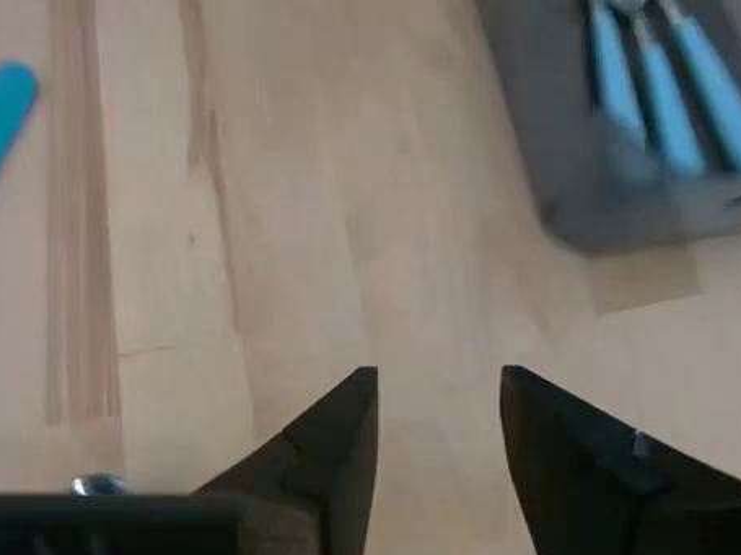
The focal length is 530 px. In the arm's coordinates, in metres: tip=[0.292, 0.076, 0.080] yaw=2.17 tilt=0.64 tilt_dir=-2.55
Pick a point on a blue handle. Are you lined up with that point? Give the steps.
Blue handle: at (10, 91)
Where the gripper would land if lowered straight down: (414, 411)
Error right in the image ≈ -0.169 m
Error up in the image ≈ 0.131 m
Image right, in the arm's axes = (cos(yaw), sin(yaw)) = (cos(2.17), sin(2.17)) = (-0.564, 0.826)
Image up, in the arm's axes = (-sin(yaw), cos(yaw)) = (-0.826, -0.564)
Move = error right × image right + error up × image up = -0.169 × (-0.564, 0.826) + 0.131 × (-0.826, -0.564) = (-0.013, -0.213) m
Goal = tip + move = (0.292, 0.076) + (-0.013, -0.213) = (0.279, -0.137) m
Length of the move = √((-0.013)² + (-0.213)²) = 0.213 m
Lined up (within 0.02 m)? 0.213 ≥ 0.02, so no
